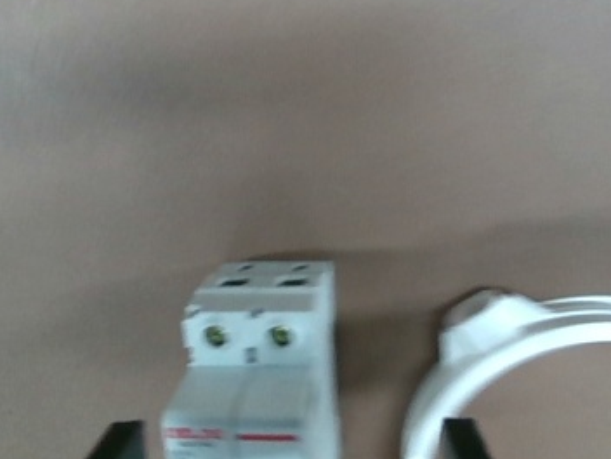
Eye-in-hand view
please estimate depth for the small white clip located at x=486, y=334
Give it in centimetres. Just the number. 20.1
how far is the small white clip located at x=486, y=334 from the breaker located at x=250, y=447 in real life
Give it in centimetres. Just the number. 7.9
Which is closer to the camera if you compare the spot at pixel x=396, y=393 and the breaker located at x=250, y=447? breaker located at x=250, y=447
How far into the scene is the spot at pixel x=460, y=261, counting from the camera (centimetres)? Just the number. 20.9
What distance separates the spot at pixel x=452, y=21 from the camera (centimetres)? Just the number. 18.6
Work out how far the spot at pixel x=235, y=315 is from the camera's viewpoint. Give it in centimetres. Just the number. 18.1
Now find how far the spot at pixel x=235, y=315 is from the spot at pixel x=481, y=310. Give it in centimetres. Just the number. 7.4
